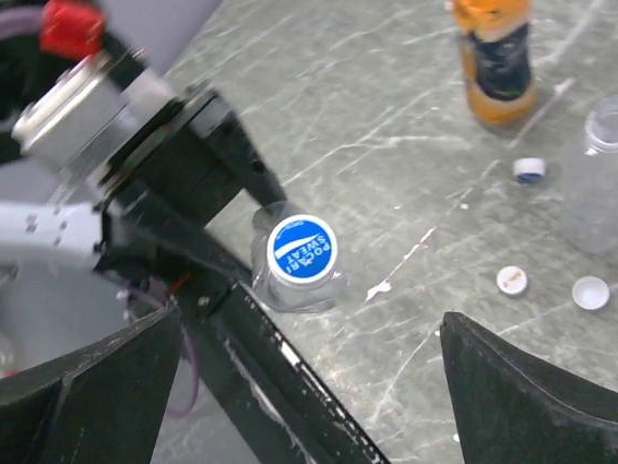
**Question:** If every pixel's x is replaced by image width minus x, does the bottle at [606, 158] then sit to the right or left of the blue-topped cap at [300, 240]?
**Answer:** Left.

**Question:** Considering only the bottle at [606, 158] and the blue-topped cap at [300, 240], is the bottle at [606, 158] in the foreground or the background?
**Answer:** The background.

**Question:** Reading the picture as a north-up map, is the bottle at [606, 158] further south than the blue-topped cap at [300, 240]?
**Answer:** No.

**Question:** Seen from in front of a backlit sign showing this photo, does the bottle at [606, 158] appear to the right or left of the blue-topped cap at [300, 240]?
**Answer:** Right.

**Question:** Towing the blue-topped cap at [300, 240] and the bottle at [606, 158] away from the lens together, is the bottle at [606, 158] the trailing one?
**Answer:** No.

